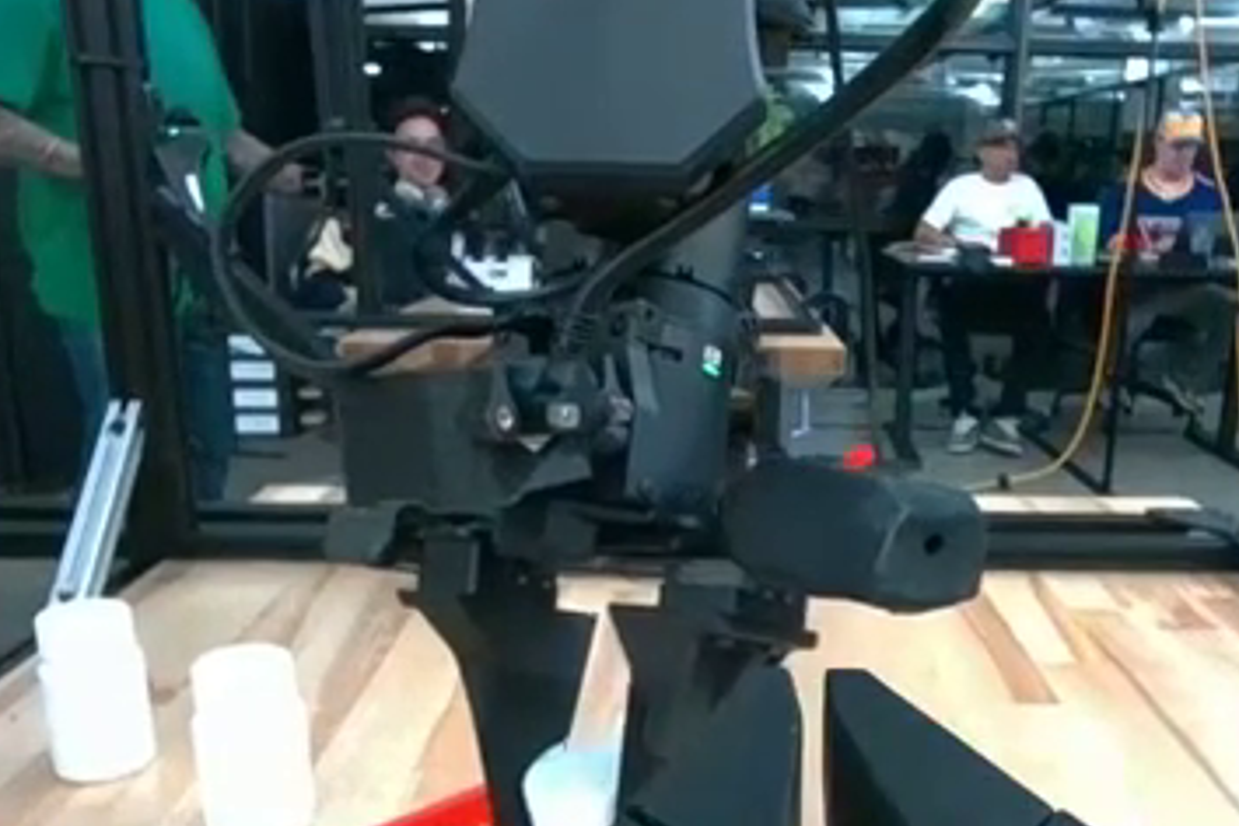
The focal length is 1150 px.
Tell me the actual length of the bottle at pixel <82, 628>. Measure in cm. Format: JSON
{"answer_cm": 7.9}

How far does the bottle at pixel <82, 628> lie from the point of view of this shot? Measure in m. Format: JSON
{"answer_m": 0.472}

